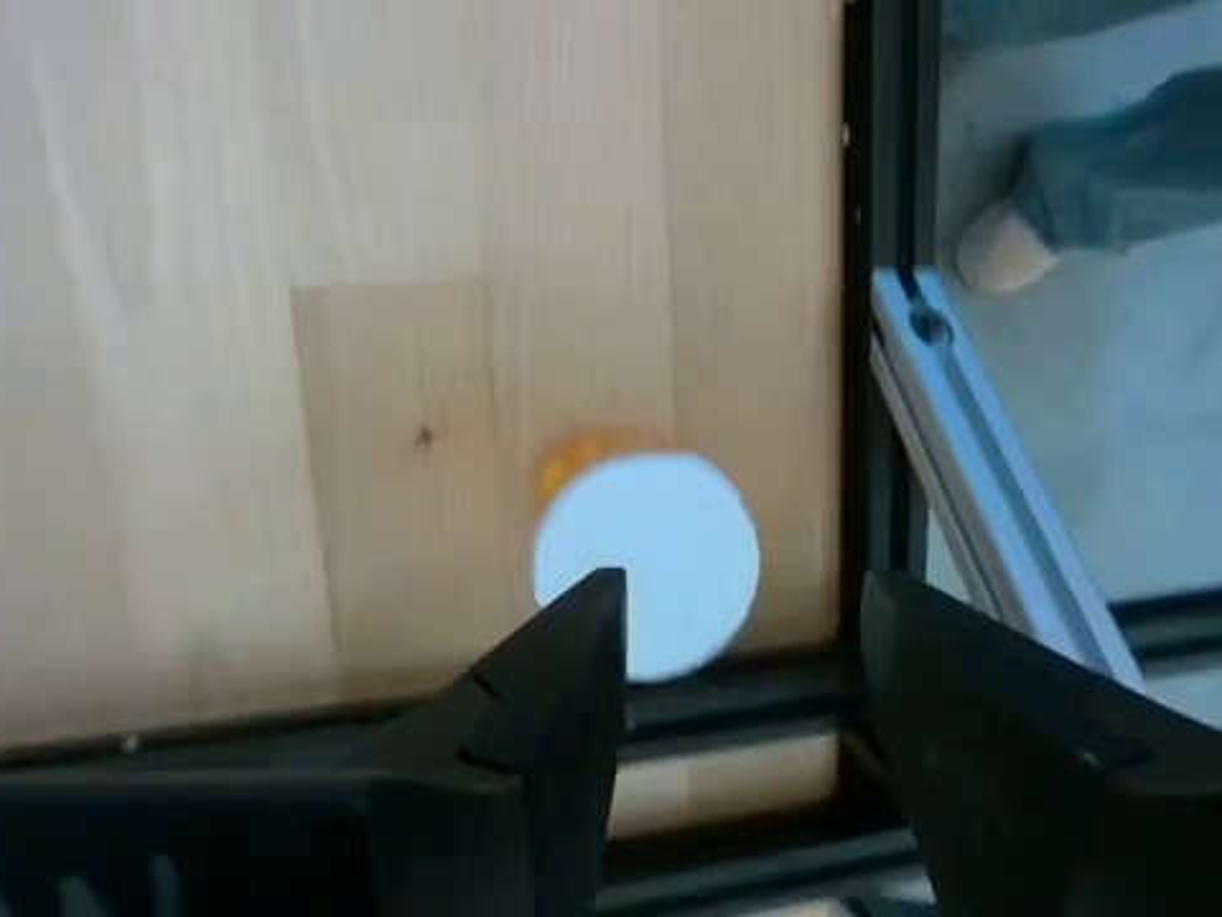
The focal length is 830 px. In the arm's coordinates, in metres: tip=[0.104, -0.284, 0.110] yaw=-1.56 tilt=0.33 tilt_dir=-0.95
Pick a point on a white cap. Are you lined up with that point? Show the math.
White cap: at (647, 518)
Spot straight below the gripper: (645, 523)
Error right in the image ≈ 0.001 m
Error up in the image ≈ 0.001 m
Image right, in the arm's axes = (cos(yaw), sin(yaw)) = (cos(-1.56), sin(-1.56)) = (0.011, -1.000)
Image up, in the arm's axes = (-sin(yaw), cos(yaw)) = (1.000, 0.011)
Move = error right × image right + error up × image up = 0.001 × (0.011, -1.000) + 0.001 × (1.000, 0.011) = (0.001, -0.001) m
Goal = tip + move = (0.104, -0.284) + (0.001, -0.001) = (0.105, -0.285) m
Distance to move = √(0.001² + (-0.001)²) = 0.001 m
Lined up (within 0.02 m)? 0.001 < 0.02, so yes
